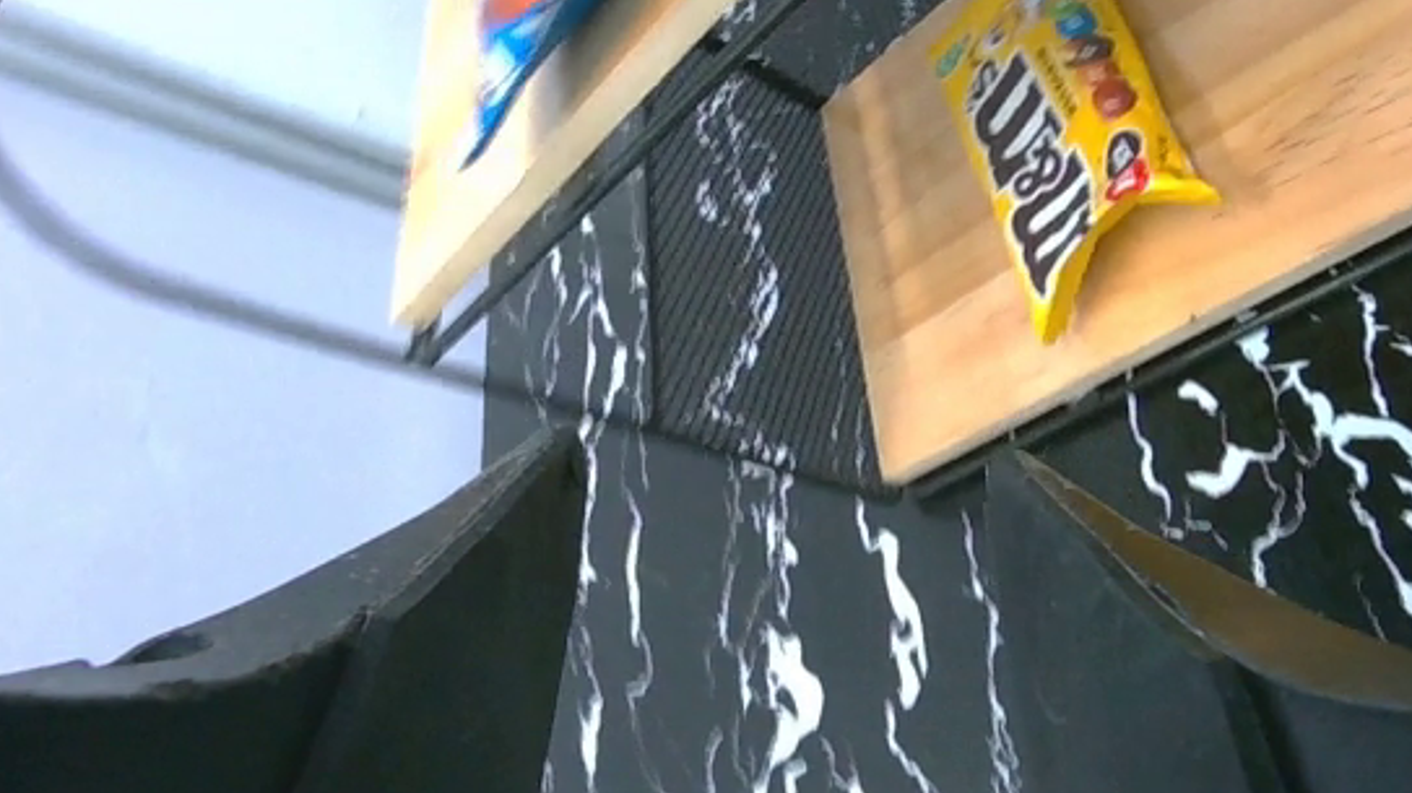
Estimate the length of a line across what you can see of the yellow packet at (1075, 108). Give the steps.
Real size ≈ 5.4 cm
Endpoints: (971, 159), (1147, 74)
Size in the image = sqrt((1147 - 971)^2 + (159 - 74)^2) = 195 px
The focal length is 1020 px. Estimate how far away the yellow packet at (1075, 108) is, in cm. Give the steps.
Distance from the camera = focal length * real size / size in the image = 1020 * 5.4 / 195 = 28.2 cm
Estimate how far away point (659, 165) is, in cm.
50.0
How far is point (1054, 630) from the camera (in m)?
0.107
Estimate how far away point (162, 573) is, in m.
0.496
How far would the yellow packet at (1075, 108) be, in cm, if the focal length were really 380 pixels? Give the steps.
Distance from the camera = focal length * real size / size in the image = 380 * 5.4 / 195 = 10.5 cm
